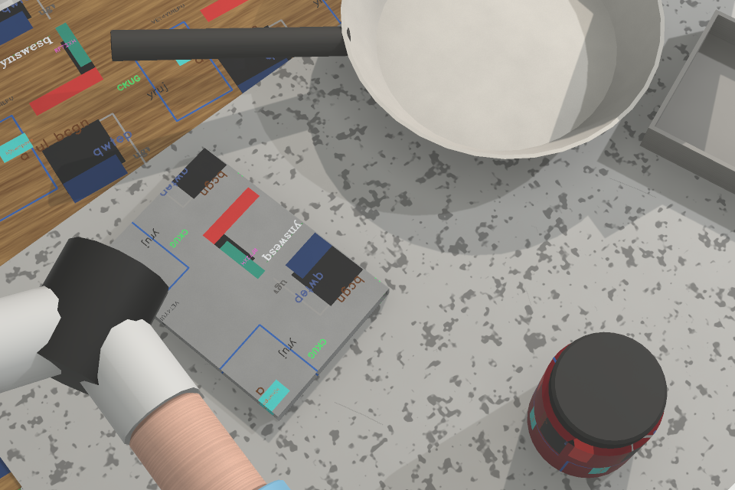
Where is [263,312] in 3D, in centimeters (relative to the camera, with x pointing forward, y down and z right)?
(81.7, 4.7, -7.2)

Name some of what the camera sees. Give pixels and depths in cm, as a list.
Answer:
- jar [596,404]: 70.8 cm

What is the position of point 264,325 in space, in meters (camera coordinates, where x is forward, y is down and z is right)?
(0.813, 0.056, -0.071)

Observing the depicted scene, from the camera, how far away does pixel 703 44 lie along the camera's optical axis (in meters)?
0.91

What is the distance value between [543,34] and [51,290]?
1.489 ft

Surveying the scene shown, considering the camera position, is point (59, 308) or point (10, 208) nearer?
point (59, 308)

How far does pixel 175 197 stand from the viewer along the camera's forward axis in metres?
0.85

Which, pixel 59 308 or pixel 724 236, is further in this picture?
pixel 724 236

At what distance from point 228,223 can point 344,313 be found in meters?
0.11

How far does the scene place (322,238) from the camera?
2.750ft

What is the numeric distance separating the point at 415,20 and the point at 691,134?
0.23 m

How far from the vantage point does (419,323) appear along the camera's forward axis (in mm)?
827

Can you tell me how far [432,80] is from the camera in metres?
0.90

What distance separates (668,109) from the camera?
889 mm

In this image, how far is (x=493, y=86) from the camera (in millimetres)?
894

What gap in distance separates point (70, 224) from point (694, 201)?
0.46 metres

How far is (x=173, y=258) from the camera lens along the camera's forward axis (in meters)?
0.83
